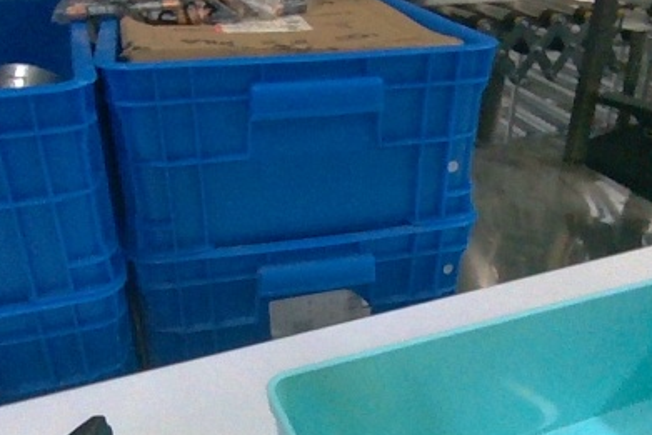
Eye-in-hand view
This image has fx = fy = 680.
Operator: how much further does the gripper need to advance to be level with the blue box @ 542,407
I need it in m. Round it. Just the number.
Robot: 0.26
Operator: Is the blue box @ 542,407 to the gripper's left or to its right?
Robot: right
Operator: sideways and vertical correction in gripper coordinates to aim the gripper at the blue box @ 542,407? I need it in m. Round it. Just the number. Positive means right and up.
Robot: [0.13, -0.23]
